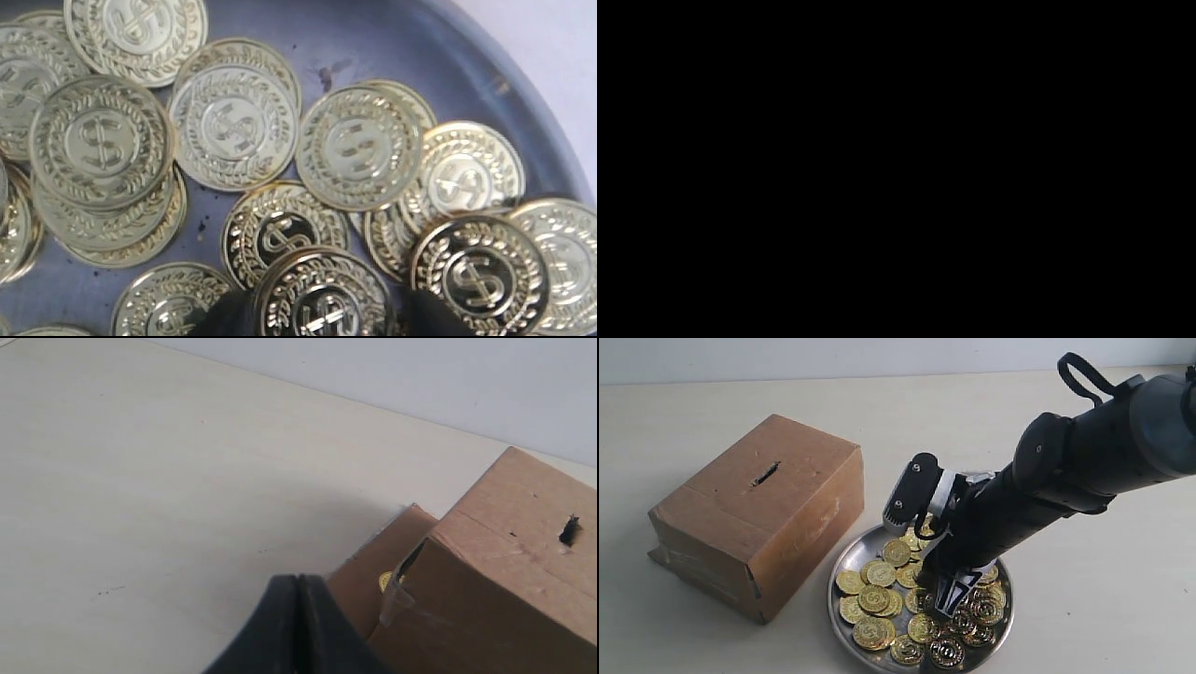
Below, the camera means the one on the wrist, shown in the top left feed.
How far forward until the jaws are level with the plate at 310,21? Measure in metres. about 0.045 m
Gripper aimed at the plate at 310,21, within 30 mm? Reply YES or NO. NO
